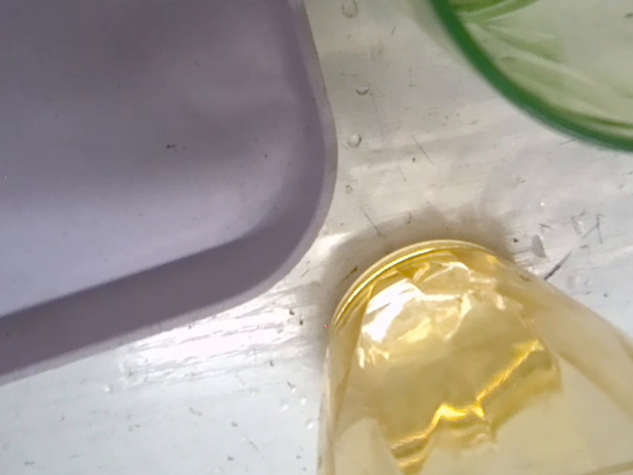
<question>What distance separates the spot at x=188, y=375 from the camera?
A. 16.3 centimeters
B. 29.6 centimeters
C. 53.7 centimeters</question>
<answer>A. 16.3 centimeters</answer>
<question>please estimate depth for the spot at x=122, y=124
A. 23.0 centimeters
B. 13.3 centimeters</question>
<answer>B. 13.3 centimeters</answer>
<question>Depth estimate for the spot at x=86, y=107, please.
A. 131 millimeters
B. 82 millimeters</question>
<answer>A. 131 millimeters</answer>
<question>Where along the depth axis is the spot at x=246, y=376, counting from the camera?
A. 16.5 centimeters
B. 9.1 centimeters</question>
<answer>A. 16.5 centimeters</answer>
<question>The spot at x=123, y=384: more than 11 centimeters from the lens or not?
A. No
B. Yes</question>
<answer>B. Yes</answer>
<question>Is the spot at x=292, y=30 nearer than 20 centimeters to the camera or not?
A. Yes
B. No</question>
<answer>A. Yes</answer>
